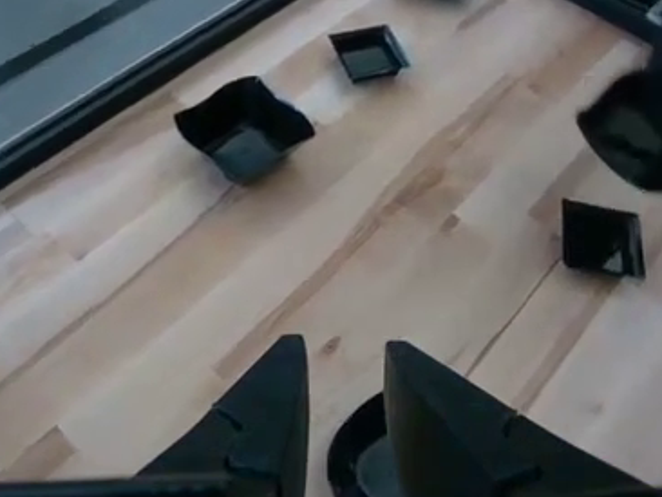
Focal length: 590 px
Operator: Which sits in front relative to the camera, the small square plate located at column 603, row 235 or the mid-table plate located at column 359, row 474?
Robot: The closer one is the mid-table plate.
